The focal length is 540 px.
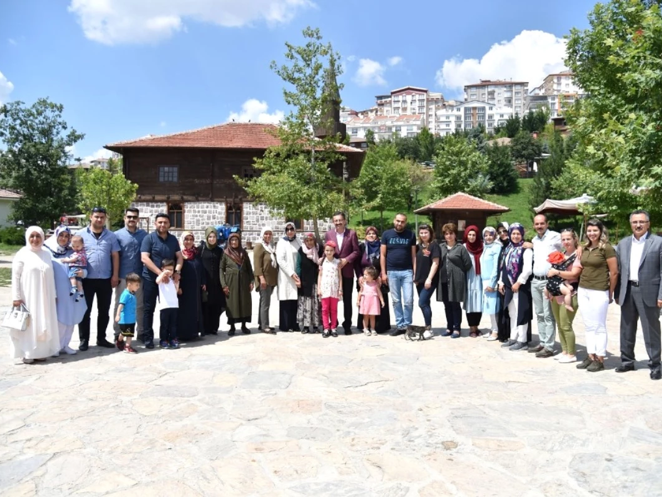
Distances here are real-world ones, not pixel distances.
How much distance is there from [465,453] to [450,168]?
4520 centimetres

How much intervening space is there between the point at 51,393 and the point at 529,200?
47.5 metres

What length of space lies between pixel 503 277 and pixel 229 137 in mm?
29871

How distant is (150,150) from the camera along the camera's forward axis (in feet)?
112

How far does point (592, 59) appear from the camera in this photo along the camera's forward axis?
1555 cm

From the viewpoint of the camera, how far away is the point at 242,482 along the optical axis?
348 cm

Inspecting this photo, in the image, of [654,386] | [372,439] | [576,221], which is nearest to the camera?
[372,439]

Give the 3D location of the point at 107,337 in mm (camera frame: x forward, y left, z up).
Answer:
(8200, 3406, -1363)

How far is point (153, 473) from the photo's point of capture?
11.7ft

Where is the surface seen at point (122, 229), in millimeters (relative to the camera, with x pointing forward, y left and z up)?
(7474, 2906, 265)

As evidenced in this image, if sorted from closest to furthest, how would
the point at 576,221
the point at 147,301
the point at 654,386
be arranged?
the point at 654,386 < the point at 147,301 < the point at 576,221

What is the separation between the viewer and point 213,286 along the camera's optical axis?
8.23 metres

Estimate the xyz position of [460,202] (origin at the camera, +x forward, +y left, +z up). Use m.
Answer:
(32.98, -8.01, 2.86)

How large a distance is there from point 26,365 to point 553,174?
46903mm

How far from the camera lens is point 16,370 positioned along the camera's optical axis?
6264 mm

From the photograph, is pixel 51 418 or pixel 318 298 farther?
pixel 318 298

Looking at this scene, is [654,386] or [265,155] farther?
[265,155]

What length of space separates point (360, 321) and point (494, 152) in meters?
53.5

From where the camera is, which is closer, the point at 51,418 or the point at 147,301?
the point at 51,418

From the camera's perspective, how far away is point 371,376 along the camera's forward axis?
5.99 m

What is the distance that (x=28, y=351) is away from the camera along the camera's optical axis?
648 centimetres

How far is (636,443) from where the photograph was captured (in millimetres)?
4064

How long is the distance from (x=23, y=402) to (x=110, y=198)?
3040 centimetres
